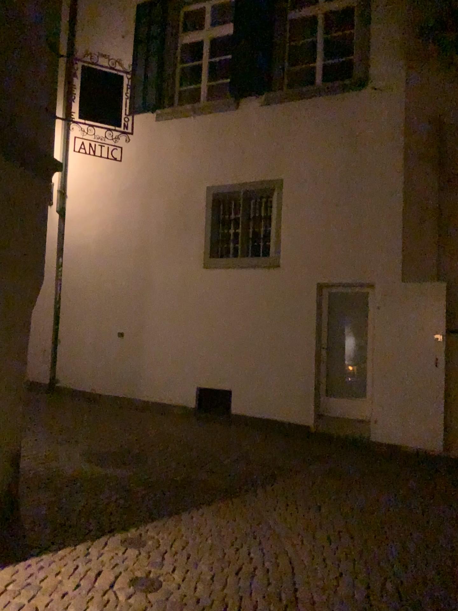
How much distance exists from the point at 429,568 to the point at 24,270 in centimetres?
377

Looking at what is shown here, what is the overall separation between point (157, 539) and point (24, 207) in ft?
9.10

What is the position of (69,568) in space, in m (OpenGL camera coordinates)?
(-1.03, -1.74, -3.30)

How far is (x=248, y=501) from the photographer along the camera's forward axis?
15.5 ft

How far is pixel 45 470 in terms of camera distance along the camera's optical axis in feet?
15.7

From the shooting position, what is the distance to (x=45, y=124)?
171 inches

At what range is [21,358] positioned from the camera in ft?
13.6

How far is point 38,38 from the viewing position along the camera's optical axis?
425cm

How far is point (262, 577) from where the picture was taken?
3.35 m

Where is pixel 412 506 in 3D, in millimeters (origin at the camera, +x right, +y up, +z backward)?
(1731, -1941, -4770)

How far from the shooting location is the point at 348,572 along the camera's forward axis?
348 cm

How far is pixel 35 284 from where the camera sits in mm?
4258

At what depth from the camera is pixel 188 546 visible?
12.3 feet

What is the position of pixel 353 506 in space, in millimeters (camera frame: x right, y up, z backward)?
(1157, -1917, -4711)
